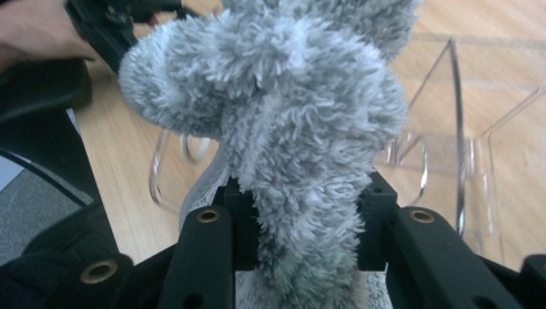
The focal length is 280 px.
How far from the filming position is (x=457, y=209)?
0.260 m

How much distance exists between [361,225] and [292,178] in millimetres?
23

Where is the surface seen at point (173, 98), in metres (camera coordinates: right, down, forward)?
(-0.027, -0.015, 0.076)

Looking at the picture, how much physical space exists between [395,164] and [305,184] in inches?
9.46

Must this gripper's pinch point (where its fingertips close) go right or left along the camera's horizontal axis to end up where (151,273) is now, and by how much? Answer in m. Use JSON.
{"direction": "left", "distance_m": 0.036}

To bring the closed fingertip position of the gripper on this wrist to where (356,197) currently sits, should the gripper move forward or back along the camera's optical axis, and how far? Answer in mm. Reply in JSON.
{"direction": "back", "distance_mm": 37}

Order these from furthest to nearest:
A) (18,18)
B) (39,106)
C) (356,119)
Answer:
(39,106) > (18,18) > (356,119)

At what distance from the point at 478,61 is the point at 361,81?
348 millimetres

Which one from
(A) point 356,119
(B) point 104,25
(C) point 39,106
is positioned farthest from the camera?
(C) point 39,106

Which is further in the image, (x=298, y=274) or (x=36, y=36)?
(x=36, y=36)

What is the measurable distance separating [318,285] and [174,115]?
61mm

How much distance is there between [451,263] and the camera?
55 mm

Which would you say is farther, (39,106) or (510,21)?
(510,21)

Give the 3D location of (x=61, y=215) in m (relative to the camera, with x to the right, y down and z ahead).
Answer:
(-0.737, 0.215, 0.969)

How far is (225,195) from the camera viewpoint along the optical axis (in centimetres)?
7.7

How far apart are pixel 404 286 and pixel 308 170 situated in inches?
1.37

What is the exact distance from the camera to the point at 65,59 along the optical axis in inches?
12.99

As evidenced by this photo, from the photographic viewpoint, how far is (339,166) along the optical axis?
72 millimetres

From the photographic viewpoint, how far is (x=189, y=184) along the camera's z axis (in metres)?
0.296

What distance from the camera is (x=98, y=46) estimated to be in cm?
24.9

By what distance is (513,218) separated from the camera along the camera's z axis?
0.825 feet

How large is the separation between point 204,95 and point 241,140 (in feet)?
0.051

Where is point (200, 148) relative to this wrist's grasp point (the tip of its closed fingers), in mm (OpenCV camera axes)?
(-89, -12, 200)

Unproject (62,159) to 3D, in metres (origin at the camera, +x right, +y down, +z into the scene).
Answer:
(-0.316, 0.008, 0.417)

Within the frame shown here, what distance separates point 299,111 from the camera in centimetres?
6.8

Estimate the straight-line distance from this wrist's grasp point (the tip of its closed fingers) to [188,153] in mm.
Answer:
223

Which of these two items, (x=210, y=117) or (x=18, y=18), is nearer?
(x=210, y=117)
